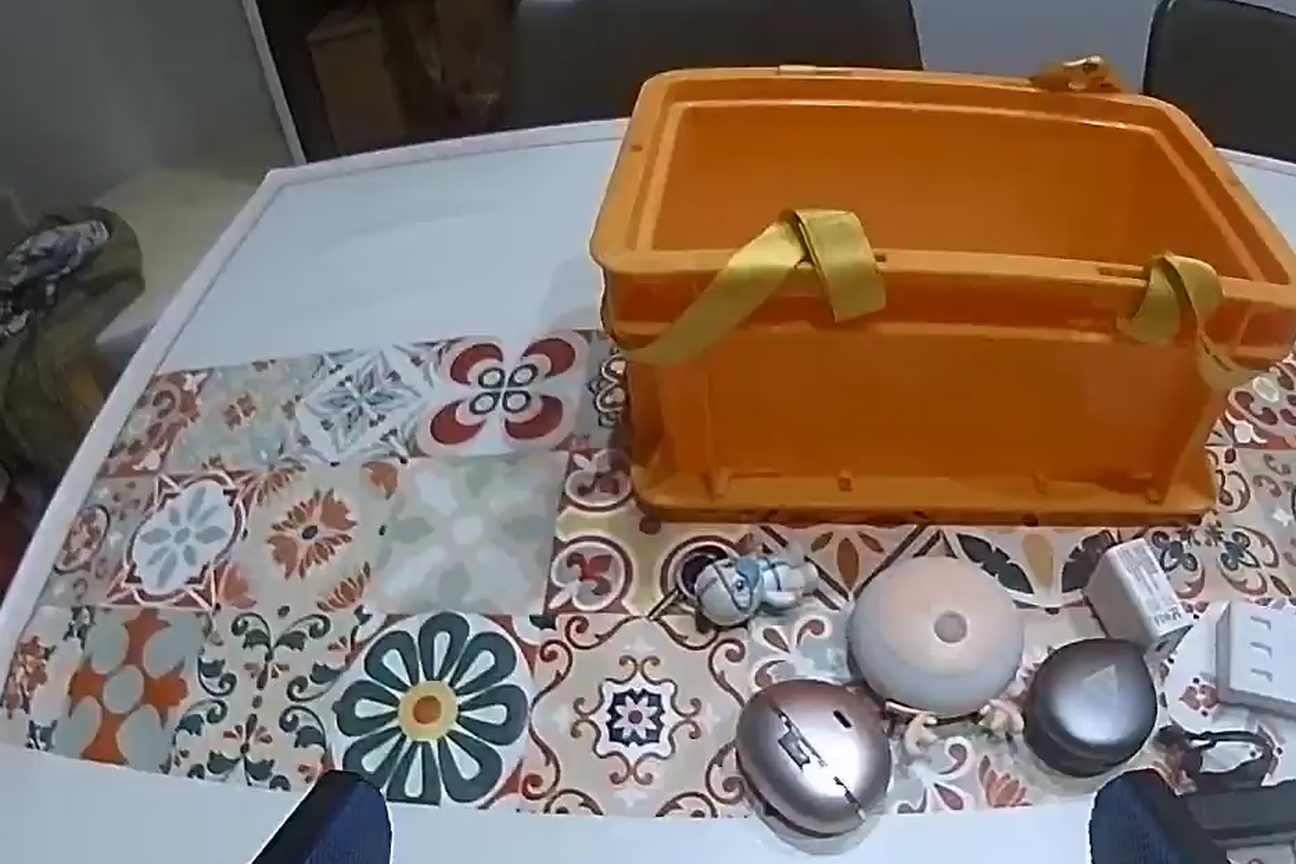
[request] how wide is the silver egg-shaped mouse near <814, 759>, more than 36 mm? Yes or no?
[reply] Yes.
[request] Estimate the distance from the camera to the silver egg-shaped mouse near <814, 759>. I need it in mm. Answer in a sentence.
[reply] The z-distance from the camera to the silver egg-shaped mouse near <814, 759> is 301 mm.
